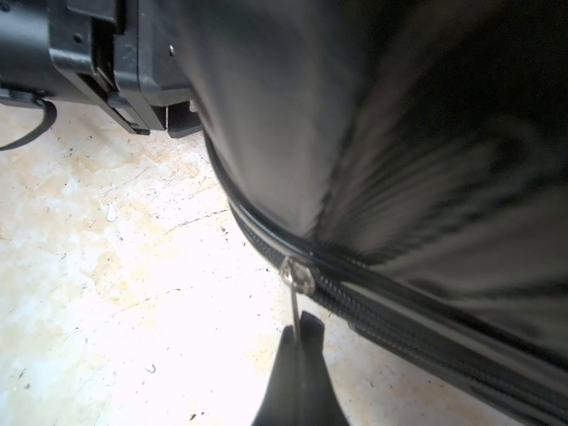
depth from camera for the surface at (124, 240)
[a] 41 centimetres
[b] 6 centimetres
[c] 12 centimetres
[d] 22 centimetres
[d] 22 centimetres
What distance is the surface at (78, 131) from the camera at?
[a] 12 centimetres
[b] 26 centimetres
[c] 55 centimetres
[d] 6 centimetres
[b] 26 centimetres
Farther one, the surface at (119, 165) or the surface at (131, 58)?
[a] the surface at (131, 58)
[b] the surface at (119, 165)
[b] the surface at (119, 165)
